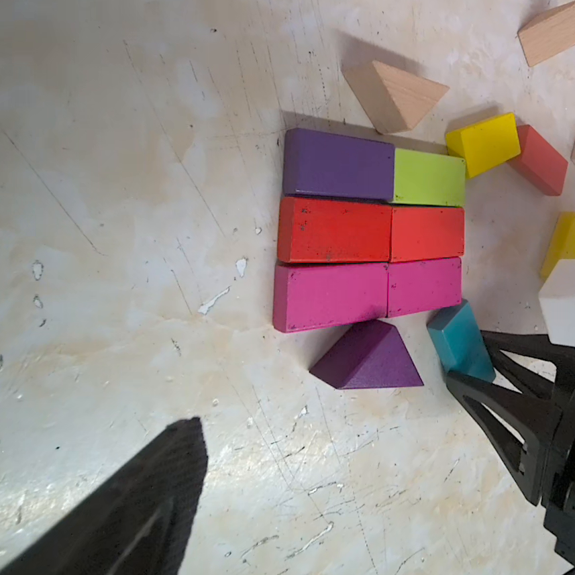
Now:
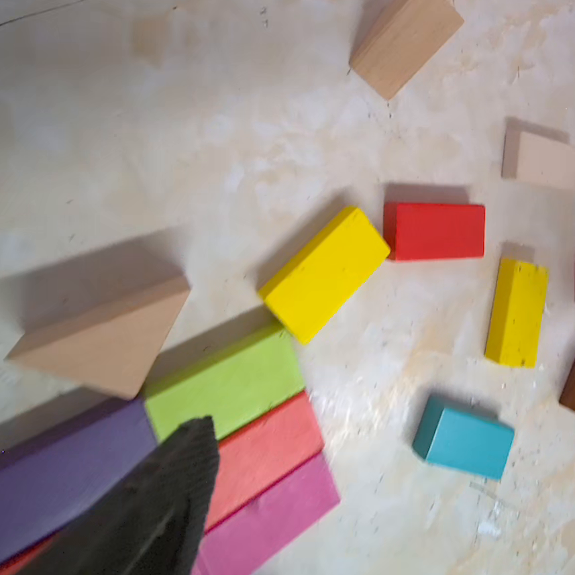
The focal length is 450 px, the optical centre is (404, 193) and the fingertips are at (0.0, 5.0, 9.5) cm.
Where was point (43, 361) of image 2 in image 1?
[358, 87]
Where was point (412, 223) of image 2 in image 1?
[533, 144]
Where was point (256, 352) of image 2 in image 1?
[449, 162]
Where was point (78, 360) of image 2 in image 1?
[394, 87]
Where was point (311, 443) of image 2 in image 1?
[456, 247]
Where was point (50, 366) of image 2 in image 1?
[359, 93]
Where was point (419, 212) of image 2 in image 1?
[537, 139]
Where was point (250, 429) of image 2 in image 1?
[434, 210]
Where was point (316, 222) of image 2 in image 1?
[481, 114]
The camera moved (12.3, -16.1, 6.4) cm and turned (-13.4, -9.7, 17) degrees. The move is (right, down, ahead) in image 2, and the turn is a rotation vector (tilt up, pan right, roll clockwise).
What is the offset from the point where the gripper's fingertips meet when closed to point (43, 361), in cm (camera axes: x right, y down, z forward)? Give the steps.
Same point in image 1: (358, 87)
Lens distortion: small
Without the rotation = (358, 87) rotated by (13.4, 9.7, -17) degrees = (385, -21)
Parallax in y = -21 − 361 = -382 px
Pixels from centre = -21 − 193 = -214 px
Depth = (focal length × move down − pixels from centre × move ahead) ÷ parallax = (450 × (-16.1) − (-214) × 6.4) ÷ (-382) = (-7245 − (-1369.6)) ÷ (-382) = -5875.4 ÷ (-382) = 15.4 cm
Right of the camera ≈ -12.4 cm
Down from the camera ≈ 5.4 cm
Offset = (right, down, depth) − fingertips = (-12.4, 5.4, 15.4) − (0.0, 5.0, 9.5) = (-12.4, 0.4, 5.9) cm
Between the fingers? no
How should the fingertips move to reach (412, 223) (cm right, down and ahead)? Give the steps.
Same point in image 1: (533, 144)
Lens distortion: small
Without the rotation = (533, 144) rotated by (13.4, 9.7, -17) degrees = (592, -27)
Parallax in y = -27 − 223 = -250 px
Pixels from centre = -27 − 193 = -220 px
Depth = (focal length × move down − pixels from centre × move ahead) ÷ parallax = (450 × (-16.1) − (-220) × 6.4) ÷ (-250) = (-7245 − (-1408)) ÷ (-250) = -5837 ÷ (-250) = 23.3 cm
Right of the camera = (x − centre x) × depth ÷ focal length = (412 − 404) × 23.3 ÷ 450 = 0.4 cm
Down from the camera = (y − centre y) × depth ÷ focal length = (223 − 193) × 23.3 ÷ 450 = 1.6 cm
Offset = (right, down, depth) − fingertips = (0.4, 1.6, 23.3) − (0.0, 5.0, 9.5) = (0.4, -3.4, 13.8) cm
Between the fingers? no
